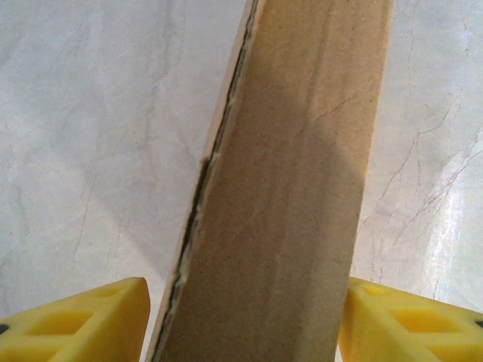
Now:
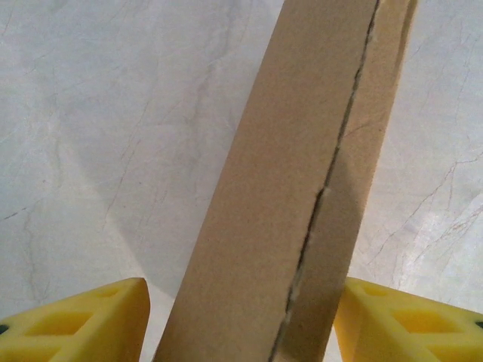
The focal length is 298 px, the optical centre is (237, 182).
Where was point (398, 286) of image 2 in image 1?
[381, 275]
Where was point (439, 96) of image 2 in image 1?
[388, 69]
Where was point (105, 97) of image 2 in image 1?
[58, 139]
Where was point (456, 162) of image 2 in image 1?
[419, 133]
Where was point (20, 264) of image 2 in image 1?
out of view
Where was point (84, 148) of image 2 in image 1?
[45, 193]
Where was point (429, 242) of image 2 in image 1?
[406, 222]
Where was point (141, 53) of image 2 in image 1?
[86, 89]
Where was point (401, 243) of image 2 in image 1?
[376, 228]
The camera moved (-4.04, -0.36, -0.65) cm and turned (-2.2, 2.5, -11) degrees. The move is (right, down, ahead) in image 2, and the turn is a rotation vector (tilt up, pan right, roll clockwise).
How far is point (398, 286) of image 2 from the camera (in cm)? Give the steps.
Match in image 1: (381, 275)
Lens distortion: small
With the camera's turn undone = (381, 275) rotated by (2.2, -2.5, 11) degrees = (345, 285)
Parallax in x = 345 - 398 = -53 px
Pixels from centre = 345 - 237 = 108 px
Depth = (focal length * move right - pixels from centre * move ahead) / parallax = (298 * (-4.04) - 108 * (-0.65)) / (-53) = (-1203.92 - (-70.2)) / (-53) = -1133.72 / (-53) = 21.4 cm
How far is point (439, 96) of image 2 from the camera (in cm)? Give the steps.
Match in image 1: (388, 69)
Lens distortion: small
With the camera's turn undone = (388, 69) rotated by (2.2, -2.5, 11) degrees = (393, 88)
Parallax in x = 393 - 439 = -46 px
Pixels from centre = 393 - 237 = 156 px
Depth = (focal length * move right - pixels from centre * move ahead) / parallax = (298 * (-4.04) - 156 * (-0.65)) / (-46) = (-1203.92 - (-101.4)) / (-46) = -1102.52 / (-46) = 24.0 cm
